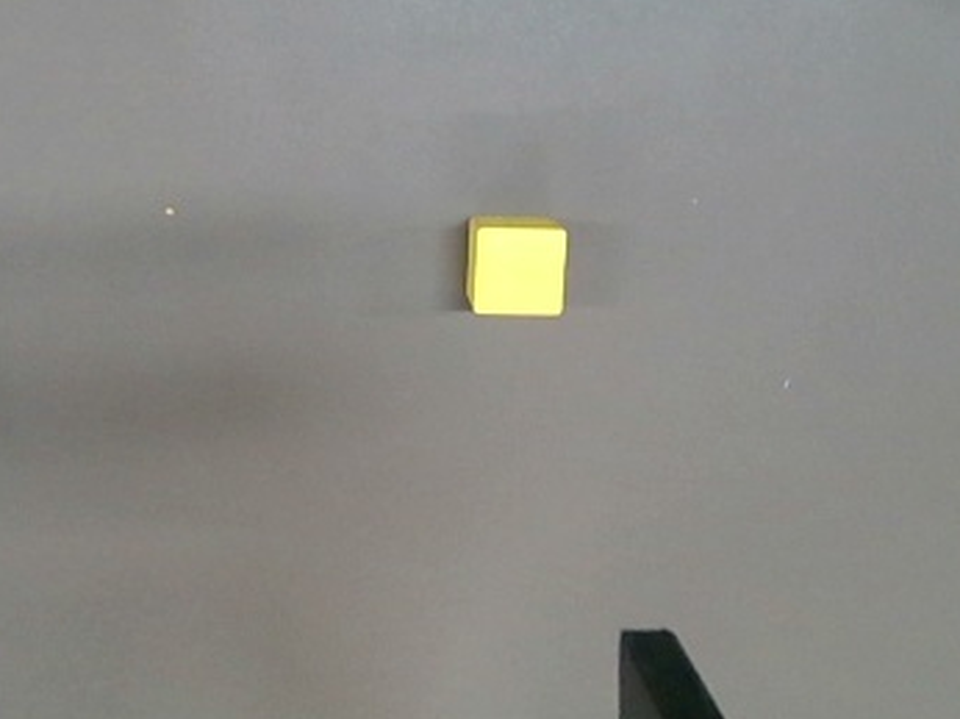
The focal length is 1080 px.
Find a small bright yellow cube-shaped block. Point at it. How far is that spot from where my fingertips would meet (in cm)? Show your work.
Where the fingertips would meet: at (305, 653), depth ≈ 16.4 cm
Small bright yellow cube-shaped block: at (514, 251), depth ≈ 59.7 cm
Forward = object depth − fingertip depth = 59.7 − 16.4 = 43.3 cm
Right of the fingertips ≈ 8.8 cm
Down from the fingertips ≈ -6.6 cm
Straight-line distance = √(forward² + right² + down²) = √(43.3² + 8.8² + (-6.6)²) = 44.7 cm
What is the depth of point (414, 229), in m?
0.641
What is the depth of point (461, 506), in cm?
67.6
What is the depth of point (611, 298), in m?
0.649
